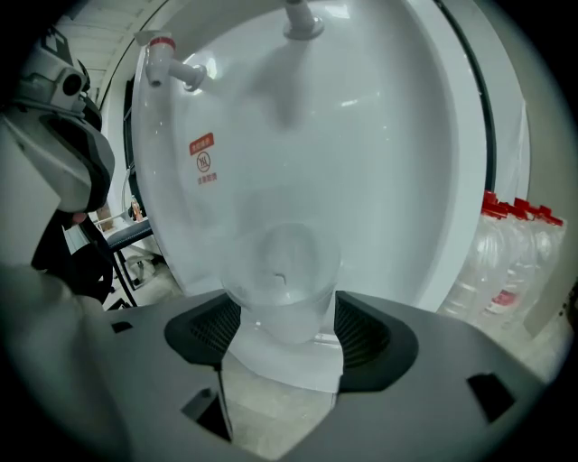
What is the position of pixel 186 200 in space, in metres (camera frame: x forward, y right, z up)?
(0.131, -0.114, 0.031)

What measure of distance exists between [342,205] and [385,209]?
0.028 meters

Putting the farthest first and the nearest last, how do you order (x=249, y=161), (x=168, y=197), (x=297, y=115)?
(x=168, y=197) > (x=249, y=161) > (x=297, y=115)

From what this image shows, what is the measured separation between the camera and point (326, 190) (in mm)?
84

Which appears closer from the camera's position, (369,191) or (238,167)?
(369,191)

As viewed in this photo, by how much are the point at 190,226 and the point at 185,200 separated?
0.104 ft

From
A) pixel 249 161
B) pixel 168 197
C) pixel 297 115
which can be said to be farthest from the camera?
pixel 168 197

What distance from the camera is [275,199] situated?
98 mm

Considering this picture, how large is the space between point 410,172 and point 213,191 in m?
0.150

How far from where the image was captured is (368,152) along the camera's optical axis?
2.65 inches

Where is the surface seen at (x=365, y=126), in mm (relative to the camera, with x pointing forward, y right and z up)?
(62, 45, 59)

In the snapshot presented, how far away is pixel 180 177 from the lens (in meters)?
0.123

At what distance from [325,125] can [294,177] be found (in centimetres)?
3.8

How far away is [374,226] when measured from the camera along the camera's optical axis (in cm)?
8.1

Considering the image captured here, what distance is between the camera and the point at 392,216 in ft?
0.245

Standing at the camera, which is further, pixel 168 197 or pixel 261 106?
pixel 168 197

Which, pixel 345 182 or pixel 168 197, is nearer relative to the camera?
pixel 345 182

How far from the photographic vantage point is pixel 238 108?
81 millimetres

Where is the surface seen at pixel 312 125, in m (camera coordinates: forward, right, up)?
(0.072, 0.015, 0.064)

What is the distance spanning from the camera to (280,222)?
0.104 m

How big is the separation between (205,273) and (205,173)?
0.128 meters

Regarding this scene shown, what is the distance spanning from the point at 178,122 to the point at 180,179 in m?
0.063

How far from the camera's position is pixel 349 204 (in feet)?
0.268
